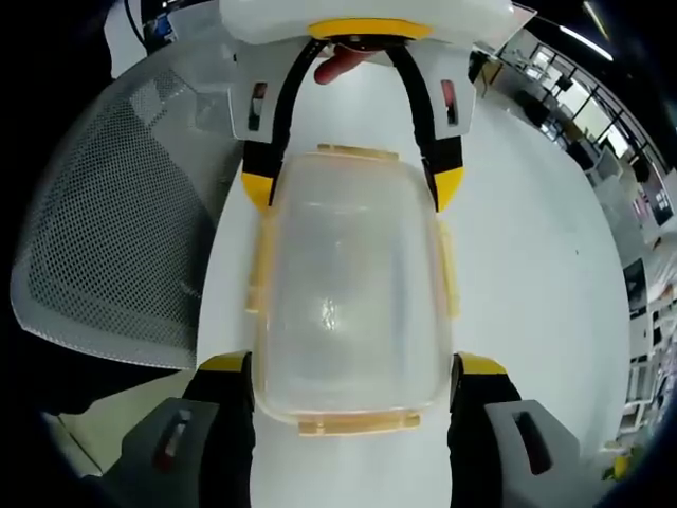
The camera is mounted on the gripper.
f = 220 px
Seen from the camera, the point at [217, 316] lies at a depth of 16.6 cm.
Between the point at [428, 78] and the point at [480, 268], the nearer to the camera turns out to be the point at [428, 78].
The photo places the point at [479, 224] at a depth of 24.4 cm.
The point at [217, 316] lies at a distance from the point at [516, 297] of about 32.2 cm.
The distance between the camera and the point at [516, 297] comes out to 21.3 cm.
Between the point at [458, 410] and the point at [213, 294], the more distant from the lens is the point at [213, 294].
